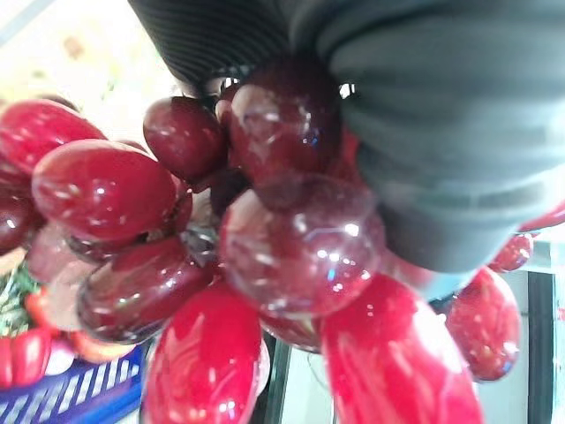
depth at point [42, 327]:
40.9 centimeters
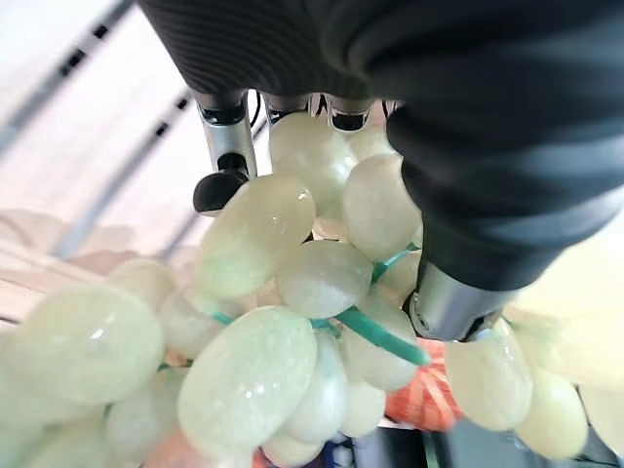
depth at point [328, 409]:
9.8 centimeters
